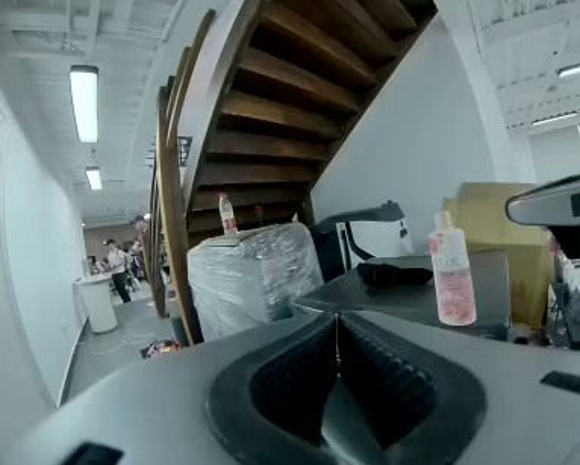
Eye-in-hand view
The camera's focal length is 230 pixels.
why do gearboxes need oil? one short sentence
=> Oil cuts friction and wear between the gear teeth and helps carry heat away.
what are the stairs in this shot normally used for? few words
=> going between floors
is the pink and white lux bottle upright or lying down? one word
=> upright
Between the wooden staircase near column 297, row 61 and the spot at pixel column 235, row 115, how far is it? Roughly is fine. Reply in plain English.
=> About 52 cm, straight-line.
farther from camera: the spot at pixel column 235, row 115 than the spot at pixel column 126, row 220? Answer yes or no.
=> no
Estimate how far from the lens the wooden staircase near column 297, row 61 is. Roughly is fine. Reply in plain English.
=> Close to 117 cm.
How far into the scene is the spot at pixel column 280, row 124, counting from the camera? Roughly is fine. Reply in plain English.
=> About 144 cm.
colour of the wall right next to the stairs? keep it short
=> pale blue-white
